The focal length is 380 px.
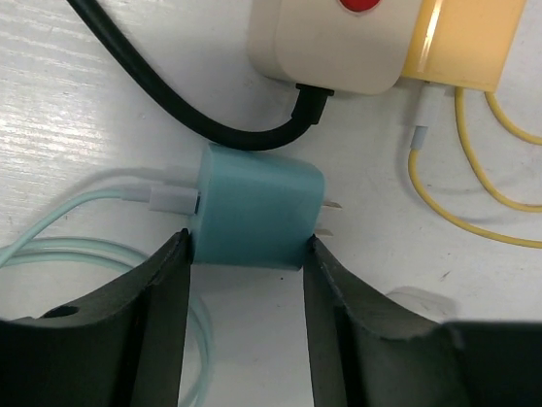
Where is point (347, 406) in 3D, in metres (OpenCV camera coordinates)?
(0.014, 0.037, 0.070)

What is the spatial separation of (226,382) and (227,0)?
17.3 centimetres

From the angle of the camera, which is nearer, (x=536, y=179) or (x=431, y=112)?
(x=431, y=112)

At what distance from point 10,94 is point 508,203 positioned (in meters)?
0.223

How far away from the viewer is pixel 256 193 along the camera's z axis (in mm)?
129

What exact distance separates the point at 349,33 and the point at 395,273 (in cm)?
12.6

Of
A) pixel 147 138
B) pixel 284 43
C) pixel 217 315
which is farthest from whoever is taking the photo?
pixel 217 315

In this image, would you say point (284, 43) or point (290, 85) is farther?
point (290, 85)

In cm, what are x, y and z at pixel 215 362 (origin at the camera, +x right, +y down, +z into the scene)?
(-2.8, 7.8, 18.7)

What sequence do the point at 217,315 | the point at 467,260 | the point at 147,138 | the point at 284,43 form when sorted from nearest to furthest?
the point at 284,43 < the point at 147,138 < the point at 217,315 < the point at 467,260

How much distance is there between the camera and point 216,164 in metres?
0.125

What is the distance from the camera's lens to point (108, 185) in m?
0.141

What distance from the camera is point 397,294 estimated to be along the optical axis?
19.9 centimetres

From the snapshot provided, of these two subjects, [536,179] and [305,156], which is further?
[536,179]

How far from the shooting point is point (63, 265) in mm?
148

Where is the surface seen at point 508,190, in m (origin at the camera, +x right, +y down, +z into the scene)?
(0.121, -0.006, 0.193)

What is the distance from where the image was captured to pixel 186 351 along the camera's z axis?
0.180 meters

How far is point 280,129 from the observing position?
13.8 centimetres

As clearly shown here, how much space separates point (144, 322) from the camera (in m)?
0.082

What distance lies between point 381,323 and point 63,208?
122mm

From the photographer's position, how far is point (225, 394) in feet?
0.646

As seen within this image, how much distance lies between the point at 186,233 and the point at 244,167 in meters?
0.036
